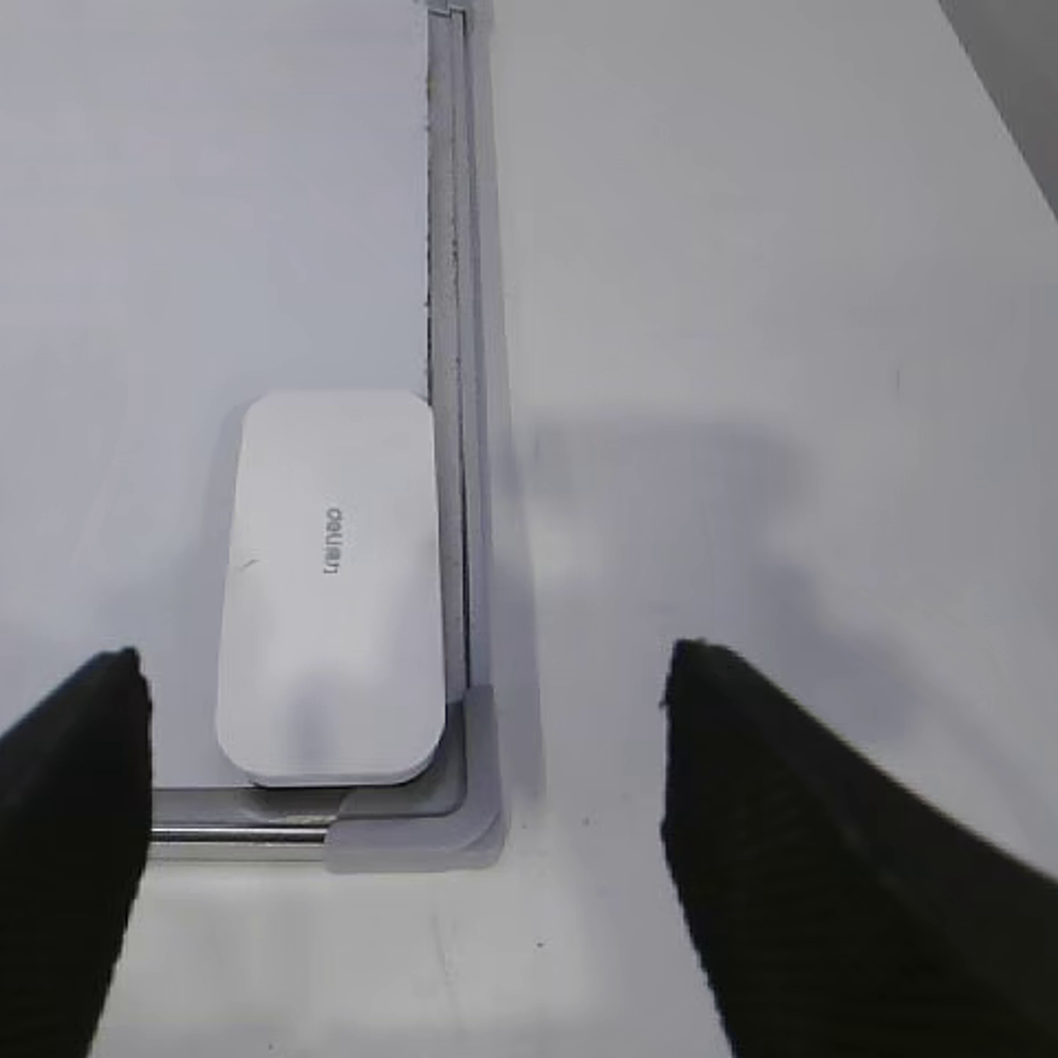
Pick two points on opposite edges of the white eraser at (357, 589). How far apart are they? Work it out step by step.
Actual span ≈ 6.2 cm
Edges: (223, 589), (441, 589)
Apparent span = 441 − 223 = 218 px
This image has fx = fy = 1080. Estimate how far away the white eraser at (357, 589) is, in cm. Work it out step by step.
Distance from the camera = focal length × actual span ÷ apparent span = 1080 × 6.2 ÷ 218 = 30.7 cm
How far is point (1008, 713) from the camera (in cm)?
31.8
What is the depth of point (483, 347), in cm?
39.8
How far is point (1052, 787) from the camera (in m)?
0.304
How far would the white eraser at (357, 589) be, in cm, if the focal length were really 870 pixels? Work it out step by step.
Distance from the camera = focal length × actual span ÷ apparent span = 870 × 6.2 ÷ 218 = 24.7 cm
